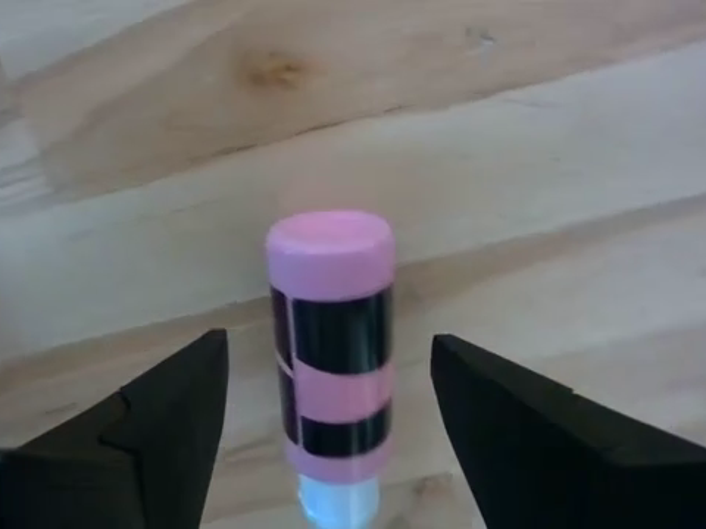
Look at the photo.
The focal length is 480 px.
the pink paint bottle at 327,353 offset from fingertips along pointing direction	1.1 centimeters.
